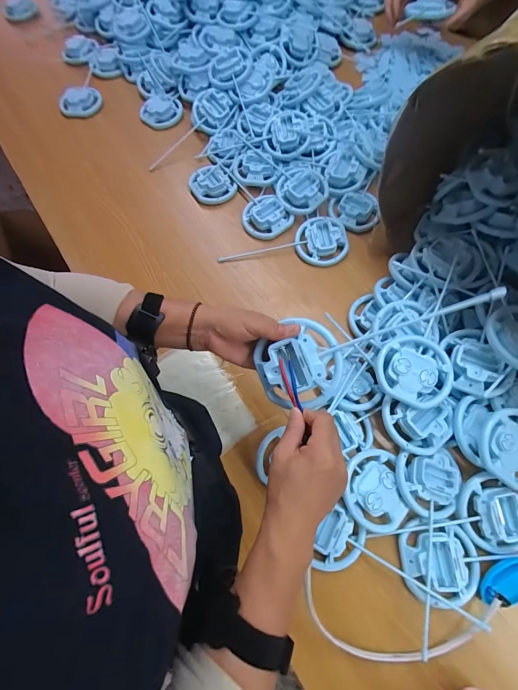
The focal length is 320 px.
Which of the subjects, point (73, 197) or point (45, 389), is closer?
point (45, 389)

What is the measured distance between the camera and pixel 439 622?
0.406 metres

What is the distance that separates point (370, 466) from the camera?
0.452m

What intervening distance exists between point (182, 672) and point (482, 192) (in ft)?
2.325

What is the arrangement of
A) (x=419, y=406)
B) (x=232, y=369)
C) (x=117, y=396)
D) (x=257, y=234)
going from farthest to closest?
(x=257, y=234)
(x=232, y=369)
(x=419, y=406)
(x=117, y=396)

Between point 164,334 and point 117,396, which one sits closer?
point 117,396

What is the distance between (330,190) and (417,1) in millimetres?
516

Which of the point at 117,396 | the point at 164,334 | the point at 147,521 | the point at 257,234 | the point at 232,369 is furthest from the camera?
the point at 257,234

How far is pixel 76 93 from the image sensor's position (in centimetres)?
83.0

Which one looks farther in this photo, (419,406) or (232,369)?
(232,369)

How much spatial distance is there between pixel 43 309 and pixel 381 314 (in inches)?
17.91

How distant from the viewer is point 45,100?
2.787ft

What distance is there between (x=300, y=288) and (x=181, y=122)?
574 mm

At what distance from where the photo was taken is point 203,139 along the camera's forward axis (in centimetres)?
78.2

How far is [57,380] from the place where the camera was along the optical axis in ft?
0.604

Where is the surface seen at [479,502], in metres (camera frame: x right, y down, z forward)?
(0.294, 0.211, 0.423)

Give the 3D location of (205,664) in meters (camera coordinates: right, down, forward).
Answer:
(-0.040, 0.240, 0.239)

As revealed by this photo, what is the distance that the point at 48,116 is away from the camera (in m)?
0.840

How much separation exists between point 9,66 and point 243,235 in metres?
0.934

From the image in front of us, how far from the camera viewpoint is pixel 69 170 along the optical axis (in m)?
0.778

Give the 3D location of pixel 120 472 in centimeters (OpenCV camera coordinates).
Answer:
(-7.7, 7.1, 17.6)

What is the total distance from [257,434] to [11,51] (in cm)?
134.6

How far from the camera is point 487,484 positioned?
437 millimetres
